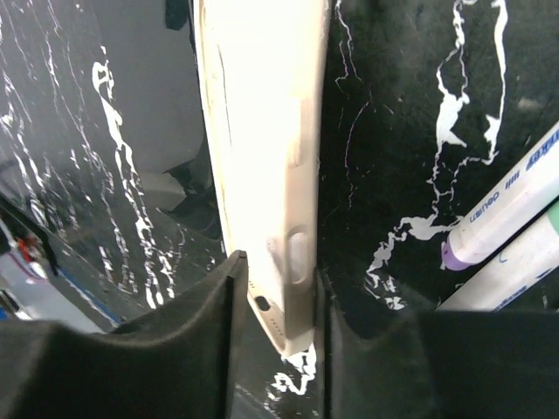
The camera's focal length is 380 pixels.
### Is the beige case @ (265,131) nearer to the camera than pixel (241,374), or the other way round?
The beige case @ (265,131)

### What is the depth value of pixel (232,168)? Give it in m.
0.144 metres

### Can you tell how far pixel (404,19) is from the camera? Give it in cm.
10.6 centimetres

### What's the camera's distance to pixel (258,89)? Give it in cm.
10.8 centimetres

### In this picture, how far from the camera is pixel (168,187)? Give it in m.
0.227 metres

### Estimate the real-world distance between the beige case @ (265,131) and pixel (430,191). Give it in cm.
5.8 centimetres

